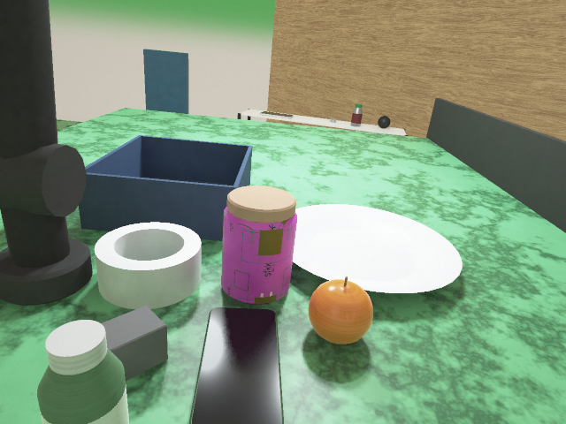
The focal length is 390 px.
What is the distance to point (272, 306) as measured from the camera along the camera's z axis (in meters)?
0.432

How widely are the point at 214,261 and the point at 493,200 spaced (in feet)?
2.148

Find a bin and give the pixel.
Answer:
(164, 196)

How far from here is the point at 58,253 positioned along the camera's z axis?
0.408 metres

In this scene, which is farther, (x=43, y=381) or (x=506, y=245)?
(x=506, y=245)

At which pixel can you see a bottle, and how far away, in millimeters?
(82, 378), 212 millimeters

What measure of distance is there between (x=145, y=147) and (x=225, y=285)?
0.431 m

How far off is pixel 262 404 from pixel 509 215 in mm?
681

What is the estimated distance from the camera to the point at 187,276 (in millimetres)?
422

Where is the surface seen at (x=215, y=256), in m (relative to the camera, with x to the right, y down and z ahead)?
(-0.091, 0.060, 0.519)

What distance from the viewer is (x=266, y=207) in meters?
0.391

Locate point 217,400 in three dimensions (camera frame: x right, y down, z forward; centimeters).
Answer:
(-5.1, 14.7, 30.2)

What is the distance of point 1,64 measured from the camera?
0.331 metres

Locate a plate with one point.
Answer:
[373,249]

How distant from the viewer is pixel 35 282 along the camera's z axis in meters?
0.383

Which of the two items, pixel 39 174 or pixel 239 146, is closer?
pixel 39 174

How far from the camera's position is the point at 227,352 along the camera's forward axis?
35.0 cm

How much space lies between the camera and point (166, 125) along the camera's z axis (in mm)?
1242

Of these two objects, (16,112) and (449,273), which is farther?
(449,273)

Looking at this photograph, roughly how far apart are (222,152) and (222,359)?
1.597ft
